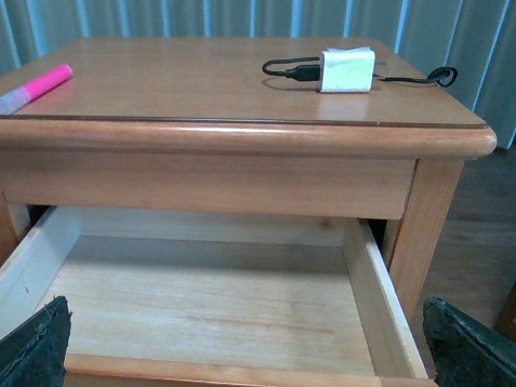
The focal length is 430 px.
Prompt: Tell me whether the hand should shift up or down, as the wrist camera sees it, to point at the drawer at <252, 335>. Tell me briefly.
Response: That's a move down.

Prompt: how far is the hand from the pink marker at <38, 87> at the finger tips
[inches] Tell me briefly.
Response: About 14.6 inches straight-line.

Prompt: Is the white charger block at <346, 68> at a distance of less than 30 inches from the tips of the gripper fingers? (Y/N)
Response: Y

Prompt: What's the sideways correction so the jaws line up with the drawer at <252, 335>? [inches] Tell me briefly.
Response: Around 1.5 inches to the right.

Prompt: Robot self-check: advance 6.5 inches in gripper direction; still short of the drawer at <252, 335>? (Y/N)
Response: Y

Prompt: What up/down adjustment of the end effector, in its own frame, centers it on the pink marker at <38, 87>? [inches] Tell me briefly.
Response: Move the gripper 1.2 inches down.

